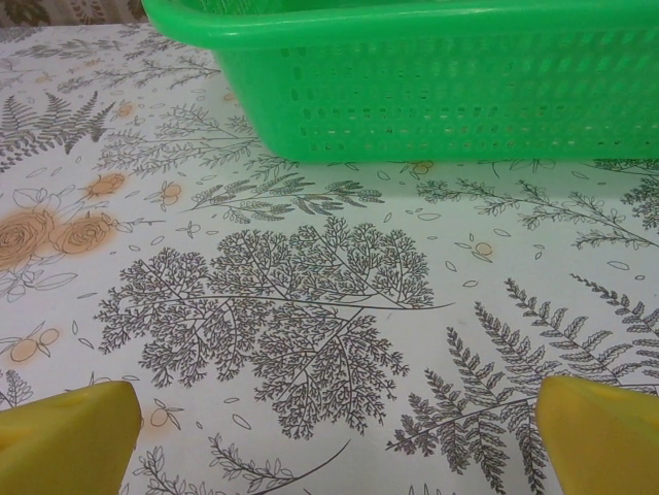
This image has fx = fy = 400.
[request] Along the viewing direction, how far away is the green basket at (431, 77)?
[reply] 0.165 m.
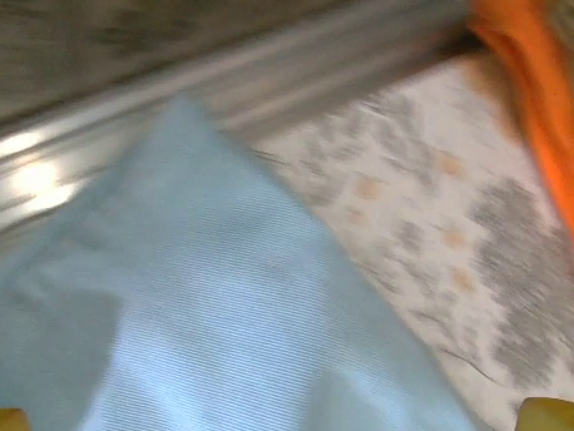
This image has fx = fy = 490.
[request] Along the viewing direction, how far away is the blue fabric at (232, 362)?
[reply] 0.239 m.
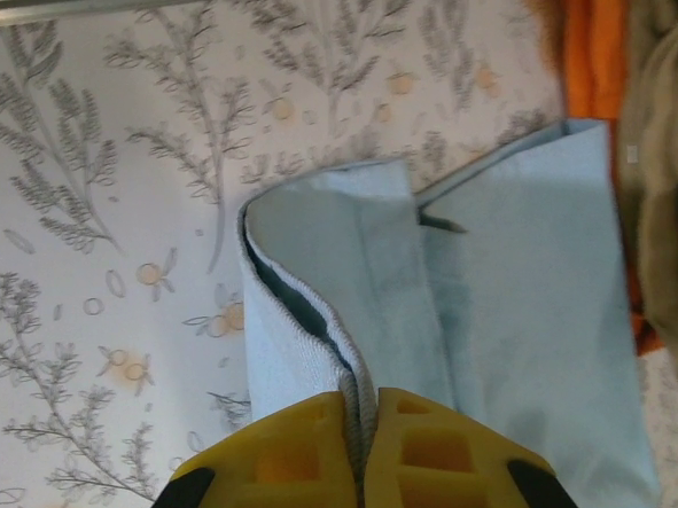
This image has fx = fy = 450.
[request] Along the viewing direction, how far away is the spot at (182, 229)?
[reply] 0.183 m.
